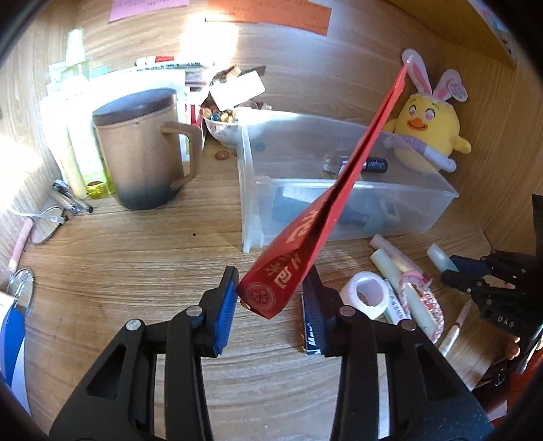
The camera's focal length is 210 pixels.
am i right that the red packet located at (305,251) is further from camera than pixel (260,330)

No.

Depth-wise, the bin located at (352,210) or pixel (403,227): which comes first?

The bin located at (352,210).

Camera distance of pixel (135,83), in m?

~0.153 meters.

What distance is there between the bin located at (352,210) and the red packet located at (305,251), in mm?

~100 millimeters.

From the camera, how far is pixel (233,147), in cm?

~29.6 centimeters.

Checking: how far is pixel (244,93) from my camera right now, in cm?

~25.5 centimeters.

